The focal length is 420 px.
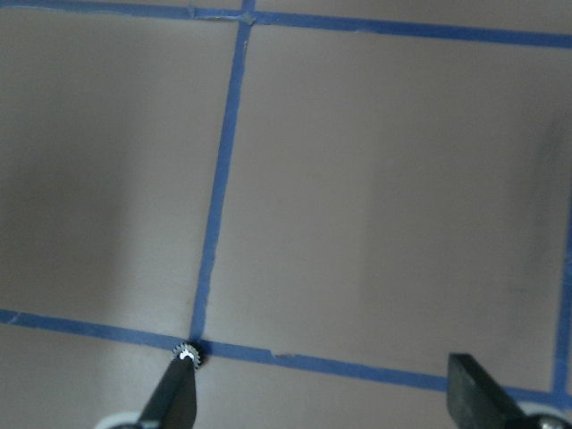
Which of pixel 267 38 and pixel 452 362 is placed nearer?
pixel 452 362

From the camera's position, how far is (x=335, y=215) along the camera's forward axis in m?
0.29

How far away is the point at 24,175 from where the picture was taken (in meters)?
0.32

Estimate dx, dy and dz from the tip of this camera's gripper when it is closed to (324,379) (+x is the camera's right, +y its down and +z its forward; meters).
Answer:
(0.014, 0.056, 0.125)

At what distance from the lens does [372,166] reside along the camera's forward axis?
29.1cm

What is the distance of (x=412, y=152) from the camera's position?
0.950 feet

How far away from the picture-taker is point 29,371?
12.03 inches

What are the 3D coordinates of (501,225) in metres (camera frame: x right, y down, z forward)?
(0.145, 0.008, 0.281)

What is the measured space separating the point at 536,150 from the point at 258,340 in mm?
231

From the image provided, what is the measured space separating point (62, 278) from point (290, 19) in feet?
0.84

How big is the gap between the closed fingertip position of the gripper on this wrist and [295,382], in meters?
0.14

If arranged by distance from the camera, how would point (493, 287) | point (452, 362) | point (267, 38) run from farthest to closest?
point (267, 38), point (493, 287), point (452, 362)

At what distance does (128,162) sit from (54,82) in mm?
89

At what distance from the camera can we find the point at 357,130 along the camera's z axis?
0.29m

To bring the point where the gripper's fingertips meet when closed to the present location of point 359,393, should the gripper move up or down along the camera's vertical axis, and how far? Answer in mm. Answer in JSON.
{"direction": "down", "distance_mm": 64}

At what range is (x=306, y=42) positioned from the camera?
0.990ft

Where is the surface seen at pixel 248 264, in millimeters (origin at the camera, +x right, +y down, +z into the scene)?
(-28, 35, 295)

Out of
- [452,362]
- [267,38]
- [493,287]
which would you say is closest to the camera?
[452,362]

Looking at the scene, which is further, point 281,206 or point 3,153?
point 3,153

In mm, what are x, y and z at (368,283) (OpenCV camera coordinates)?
(56, 48, 287)

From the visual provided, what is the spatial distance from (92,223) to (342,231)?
0.604 ft

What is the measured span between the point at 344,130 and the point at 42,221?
23.5 centimetres

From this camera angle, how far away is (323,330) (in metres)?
0.29

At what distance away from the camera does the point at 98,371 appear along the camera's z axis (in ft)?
0.99

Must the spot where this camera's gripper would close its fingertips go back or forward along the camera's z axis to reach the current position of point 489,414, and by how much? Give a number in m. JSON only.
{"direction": "back", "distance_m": 0.046}

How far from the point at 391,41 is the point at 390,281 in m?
0.17

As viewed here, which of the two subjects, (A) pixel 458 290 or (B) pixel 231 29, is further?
(B) pixel 231 29
